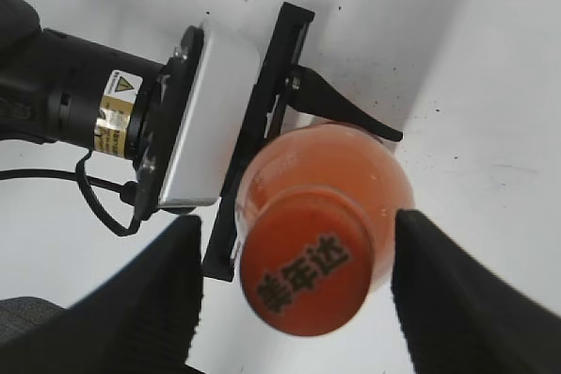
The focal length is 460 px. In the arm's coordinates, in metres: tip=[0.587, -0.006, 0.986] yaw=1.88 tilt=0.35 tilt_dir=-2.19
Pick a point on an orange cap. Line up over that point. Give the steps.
Orange cap: pixel (306, 260)
Where the gripper would land: (298, 247)
Offset right in the picture ≈ 0.007 m
Offset up in the picture ≈ 0.007 m (as if seen from straight overhead; perspective puts the point's pixel below the landing spot)
Picture right, in the arm's axes = (cos(yaw), sin(yaw)) = (cos(1.88), sin(1.88)) = (-0.304, 0.953)
Picture up, in the arm's axes = (-sin(yaw), cos(yaw)) = (-0.953, -0.304)
Move = offset right · picture right + offset up · picture up = 0.007 · (-0.304, 0.953) + 0.007 · (-0.953, -0.304) = (-0.009, 0.005) m
Target = tip + move = (0.587, -0.006) + (-0.009, 0.005) = (0.578, -0.001) m
Length of the move = √((-0.009)² + 0.005²) = 0.010 m
Lined up already (within 0.02 m)? 0.010 < 0.02, so yes
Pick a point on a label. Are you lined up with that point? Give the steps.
Label: pixel (111, 121)
Where the gripper would land: (298, 247)
Offset right in the picture ≈ -0.110 m
Offset up in the picture ≈ 0.024 m
Picture right, in the arm's axes = (cos(yaw), sin(yaw)) = (cos(1.88), sin(1.88)) = (-0.304, 0.953)
Picture up, in the arm's axes = (-sin(yaw), cos(yaw)) = (-0.953, -0.304)
Move = offset right · picture right + offset up · picture up = -0.110 · (-0.304, 0.953) + 0.024 · (-0.953, -0.304) = (0.011, -0.112) m
Target = tip + move = (0.587, -0.006) + (0.011, -0.112) = (0.598, -0.118) m
Length of the move = √(0.011² + (-0.112)²) = 0.113 m
Lined up (within 0.02 m)? 0.113 ≥ 0.02, so no
